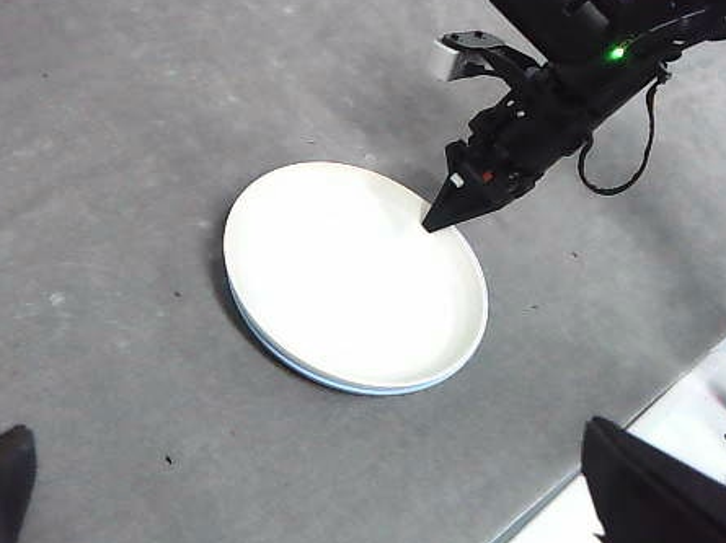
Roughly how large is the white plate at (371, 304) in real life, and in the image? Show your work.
Actual size ≈ 20.5 cm
Edges: (248, 186), (454, 372)
Apparent size = √((454 − 248)² + (372 − 186)²) = 278 px
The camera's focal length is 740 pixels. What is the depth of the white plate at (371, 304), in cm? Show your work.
Depth = focal length × actual size / apparent size = 740 × 20.5 / 278 = 54.6 cm
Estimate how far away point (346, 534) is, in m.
0.449
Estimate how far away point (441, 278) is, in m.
0.576
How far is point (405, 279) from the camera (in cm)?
57.1
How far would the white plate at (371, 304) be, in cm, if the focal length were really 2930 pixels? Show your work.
Depth = focal length × actual size / apparent size = 2930 × 20.5 / 278 = 216.1 cm
